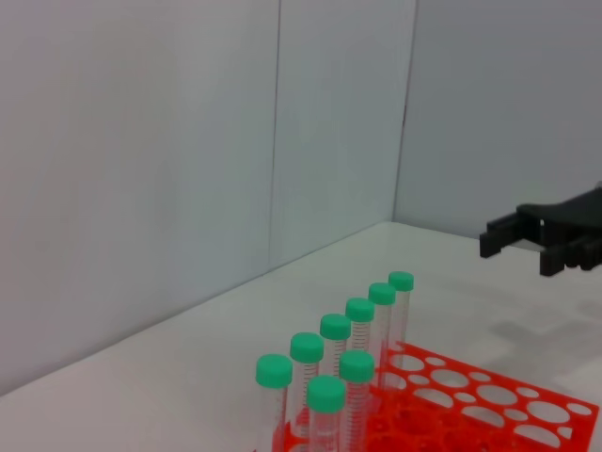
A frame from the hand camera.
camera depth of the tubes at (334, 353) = 383 mm.
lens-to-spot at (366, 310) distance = 409 mm.
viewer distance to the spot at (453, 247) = 945 mm.
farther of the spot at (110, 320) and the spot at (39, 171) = The spot at (110, 320).
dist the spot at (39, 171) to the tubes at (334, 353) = 283 mm.
